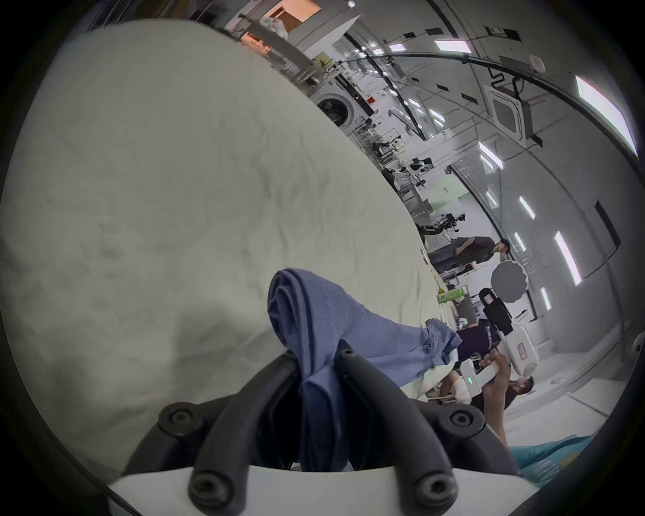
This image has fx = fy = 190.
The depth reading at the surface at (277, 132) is 34 cm.
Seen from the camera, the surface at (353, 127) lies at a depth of 175 cm.
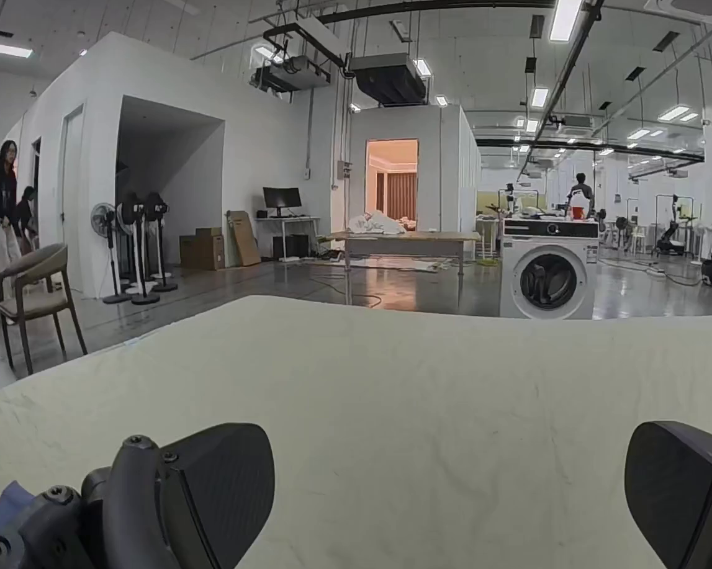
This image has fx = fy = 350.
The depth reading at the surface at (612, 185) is 616 cm.
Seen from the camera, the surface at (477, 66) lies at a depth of 751 cm.
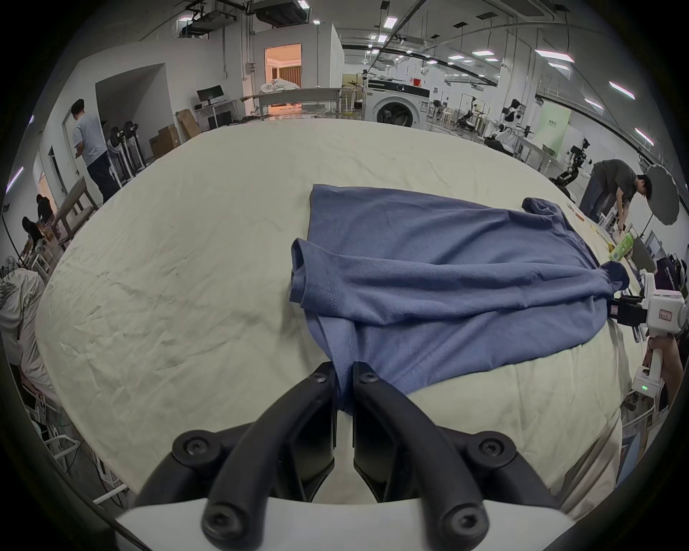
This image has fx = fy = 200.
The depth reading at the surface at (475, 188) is 34 cm.
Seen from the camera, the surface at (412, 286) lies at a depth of 18 cm.
